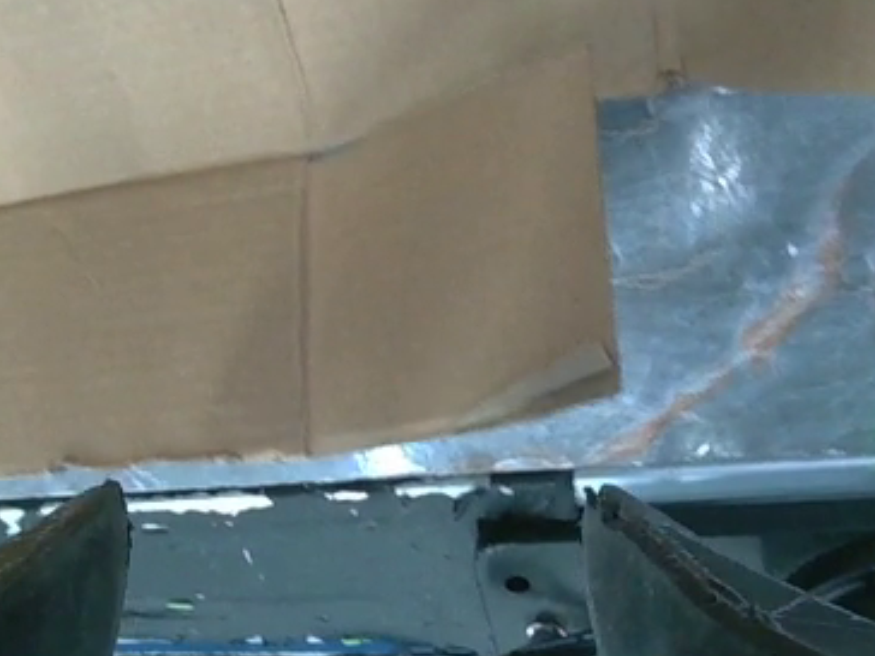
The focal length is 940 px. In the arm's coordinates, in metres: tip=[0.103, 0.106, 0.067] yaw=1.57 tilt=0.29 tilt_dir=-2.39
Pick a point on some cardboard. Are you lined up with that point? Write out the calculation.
Cardboard: at (39, 150)
Going straight down, the gripper lands at: (365, 465)
Error right in the picture ≈ -0.075 m
Error up in the picture ≈ 0.030 m
Picture right, in the arm's axes = (cos(yaw), sin(yaw)) = (cos(1.57), sin(1.57)) = (0.001, 1.000)
Picture up, in the arm's axes = (-sin(yaw), cos(yaw)) = (-1.000, 0.001)
Move = error right * picture right + error up * picture up = -0.075 * (0.001, 1.000) + 0.030 * (-1.000, 0.001) = (-0.030, -0.075) m
Goal = tip + move = (0.103, 0.106) + (-0.030, -0.075) = (0.073, 0.031) m
Length of the move = sqrt((-0.030)^2 + (-0.075)^2) = 0.081 m
Lined up (within 0.02 m)? 0.081 >= 0.02, so no
